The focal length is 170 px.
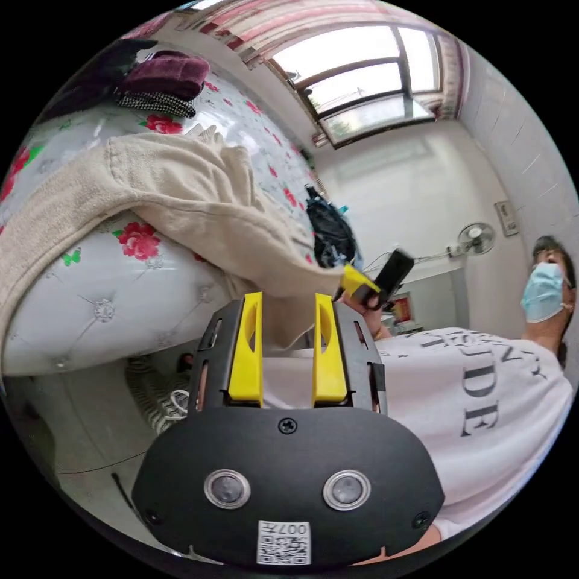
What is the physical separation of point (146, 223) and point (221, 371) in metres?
0.32

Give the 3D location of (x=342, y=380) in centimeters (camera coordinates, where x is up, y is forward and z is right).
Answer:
(-3.7, 6.7, 2.2)

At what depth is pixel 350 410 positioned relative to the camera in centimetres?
5.0

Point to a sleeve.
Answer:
[265,240]

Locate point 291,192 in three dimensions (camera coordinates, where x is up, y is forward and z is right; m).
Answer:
(0.616, 0.915, -0.007)

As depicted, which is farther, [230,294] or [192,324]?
[230,294]

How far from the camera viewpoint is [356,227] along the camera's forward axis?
1804 millimetres

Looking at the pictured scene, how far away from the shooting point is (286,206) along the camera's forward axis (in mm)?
785

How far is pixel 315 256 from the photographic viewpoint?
98.6 centimetres

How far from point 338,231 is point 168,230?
3.593ft

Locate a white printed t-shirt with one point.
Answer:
[482,411]

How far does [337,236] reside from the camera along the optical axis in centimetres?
111.6

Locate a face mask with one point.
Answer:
(542, 289)

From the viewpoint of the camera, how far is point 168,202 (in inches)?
8.69

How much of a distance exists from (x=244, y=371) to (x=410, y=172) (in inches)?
96.37

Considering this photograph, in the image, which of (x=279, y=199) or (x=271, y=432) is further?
(x=279, y=199)

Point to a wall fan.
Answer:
(476, 239)

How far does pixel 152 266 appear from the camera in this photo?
0.728 feet

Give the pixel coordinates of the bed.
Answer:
(109, 313)

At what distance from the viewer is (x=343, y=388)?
0.06 m

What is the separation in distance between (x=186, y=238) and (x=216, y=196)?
17.4 centimetres
